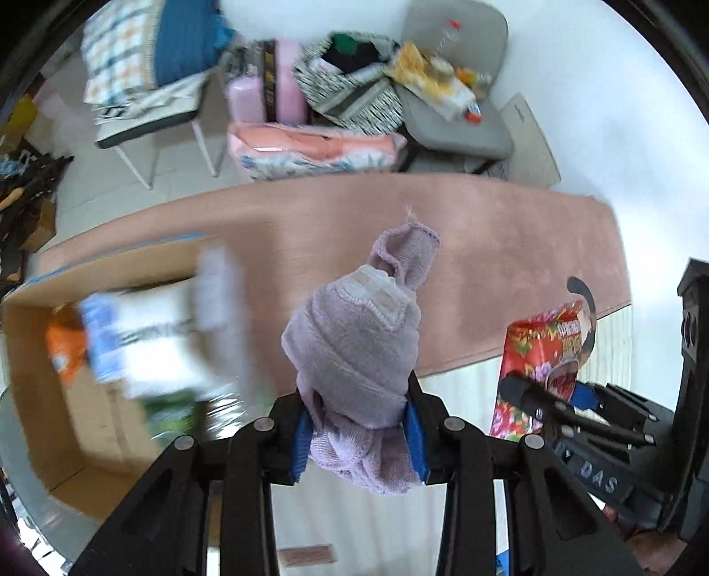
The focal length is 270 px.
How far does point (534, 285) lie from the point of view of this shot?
13.6 in

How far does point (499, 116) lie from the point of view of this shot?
28.7 in

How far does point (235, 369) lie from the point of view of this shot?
9.5 in

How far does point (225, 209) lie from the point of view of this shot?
10.6 in

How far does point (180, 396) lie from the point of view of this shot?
8.0 in

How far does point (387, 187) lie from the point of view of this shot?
12.1 in

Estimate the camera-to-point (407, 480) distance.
3.6 in

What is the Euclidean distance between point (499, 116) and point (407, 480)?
43.8 in

